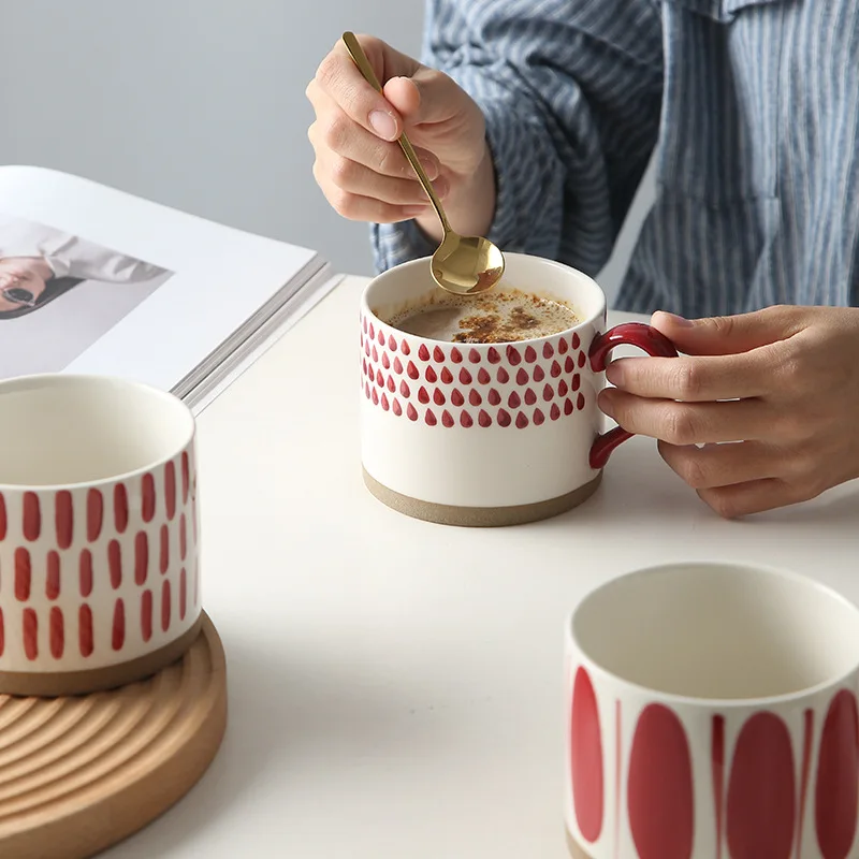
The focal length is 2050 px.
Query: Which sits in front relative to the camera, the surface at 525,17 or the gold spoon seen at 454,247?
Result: gold spoon seen at 454,247
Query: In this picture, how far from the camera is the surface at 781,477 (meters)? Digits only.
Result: 0.775
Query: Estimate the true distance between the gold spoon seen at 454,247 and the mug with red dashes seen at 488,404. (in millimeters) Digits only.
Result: 109
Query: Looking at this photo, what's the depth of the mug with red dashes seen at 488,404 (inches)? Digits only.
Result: 29.5
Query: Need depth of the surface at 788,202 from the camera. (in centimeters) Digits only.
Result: 108.3
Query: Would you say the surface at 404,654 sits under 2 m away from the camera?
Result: yes
